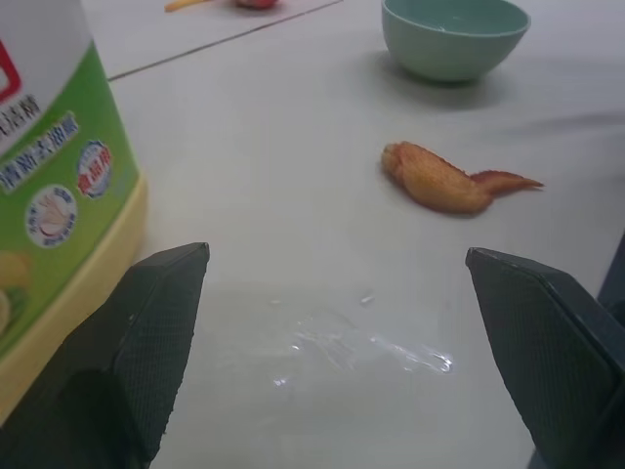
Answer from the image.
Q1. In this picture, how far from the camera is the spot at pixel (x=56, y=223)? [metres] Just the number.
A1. 0.141

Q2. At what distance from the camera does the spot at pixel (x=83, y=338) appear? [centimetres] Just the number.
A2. 6.0

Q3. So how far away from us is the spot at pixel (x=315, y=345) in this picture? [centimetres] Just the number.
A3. 20.0

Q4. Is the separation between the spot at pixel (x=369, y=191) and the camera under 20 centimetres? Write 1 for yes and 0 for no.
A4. 0

